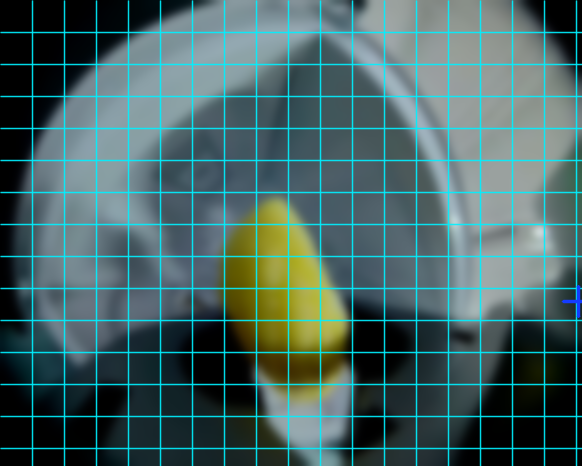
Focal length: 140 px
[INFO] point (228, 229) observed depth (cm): 27.3
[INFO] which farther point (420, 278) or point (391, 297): point (391, 297)
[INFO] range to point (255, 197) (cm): 27.0
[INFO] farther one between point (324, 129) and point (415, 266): point (415, 266)
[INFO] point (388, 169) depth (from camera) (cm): 9.4
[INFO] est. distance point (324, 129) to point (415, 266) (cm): 17.9
